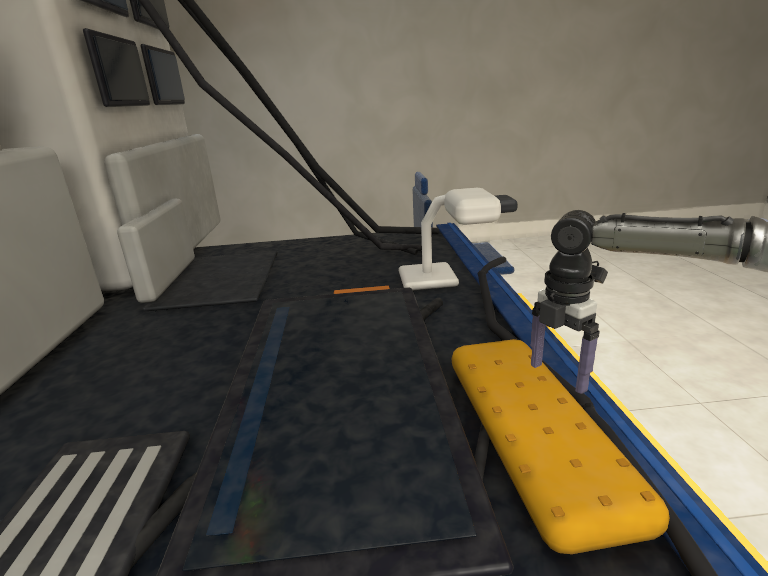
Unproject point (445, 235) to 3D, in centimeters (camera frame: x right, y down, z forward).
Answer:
(29.6, -25.2, 219.8)

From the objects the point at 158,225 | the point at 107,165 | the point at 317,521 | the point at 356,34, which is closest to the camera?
the point at 317,521

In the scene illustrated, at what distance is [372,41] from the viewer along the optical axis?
3.910m

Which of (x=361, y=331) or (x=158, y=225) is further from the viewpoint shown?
(x=158, y=225)

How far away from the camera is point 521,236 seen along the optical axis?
4.701 meters

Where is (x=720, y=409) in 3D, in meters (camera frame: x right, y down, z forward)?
(1.558, 0.563, 2.118)

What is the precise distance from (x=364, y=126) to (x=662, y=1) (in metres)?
2.800

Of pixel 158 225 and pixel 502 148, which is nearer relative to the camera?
pixel 158 225

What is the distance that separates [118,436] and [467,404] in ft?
2.525

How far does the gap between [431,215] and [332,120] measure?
9.480ft

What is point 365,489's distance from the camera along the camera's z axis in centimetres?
75.1

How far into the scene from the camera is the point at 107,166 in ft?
5.154

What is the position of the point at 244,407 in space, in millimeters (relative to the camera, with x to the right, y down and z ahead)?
(-297, 255, 974)

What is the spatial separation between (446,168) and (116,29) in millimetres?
3083

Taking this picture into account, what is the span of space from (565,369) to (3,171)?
1513 mm

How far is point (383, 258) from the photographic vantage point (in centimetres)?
198.4

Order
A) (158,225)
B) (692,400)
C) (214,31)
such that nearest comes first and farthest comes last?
(158,225) → (214,31) → (692,400)

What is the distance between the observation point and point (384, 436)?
0.865 m

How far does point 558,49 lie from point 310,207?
2.647 metres

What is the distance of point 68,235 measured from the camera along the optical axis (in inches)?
56.40

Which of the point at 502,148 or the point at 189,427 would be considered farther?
the point at 502,148

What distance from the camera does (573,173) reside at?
14.746ft

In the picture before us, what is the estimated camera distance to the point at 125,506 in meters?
0.780
